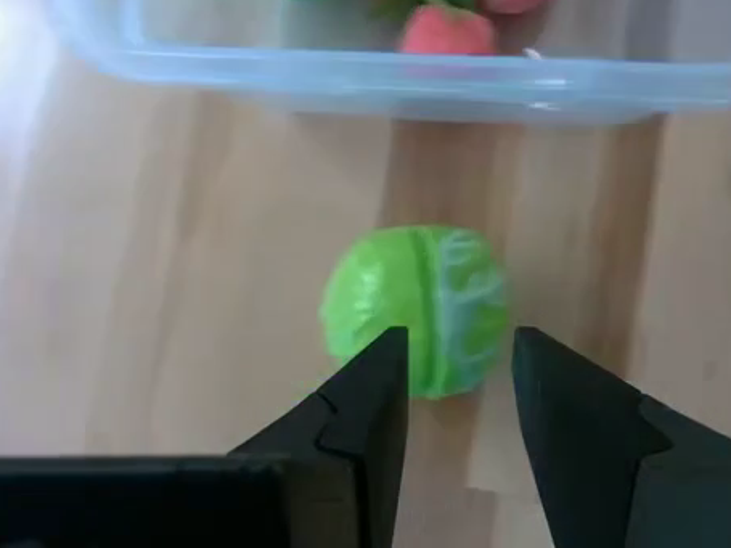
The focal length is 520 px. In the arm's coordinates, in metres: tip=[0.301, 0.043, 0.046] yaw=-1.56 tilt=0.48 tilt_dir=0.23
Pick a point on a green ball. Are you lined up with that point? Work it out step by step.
Green ball: pixel (416, 280)
Where the gripper would land: (475, 349)
Gap right in the image ≈ -0.015 m
Gap up in the image ≈ 0.018 m
Image right, in the arm's axes = (cos(yaw), sin(yaw)) = (cos(-1.56), sin(-1.56)) = (0.011, -1.000)
Image up, in the arm's axes = (-sin(yaw), cos(yaw)) = (1.000, 0.011)
Move = gap right * image right + gap up * image up = -0.015 * (0.011, -1.000) + 0.018 * (1.000, 0.011) = (0.018, 0.015) m
Target = tip + move = (0.301, 0.043) + (0.018, 0.015) = (0.319, 0.058) m
Distance to move = sqrt(0.018^2 + 0.015^2) = 0.023 m
Lined up (within 0.02 m)? 0.023 >= 0.02, so no
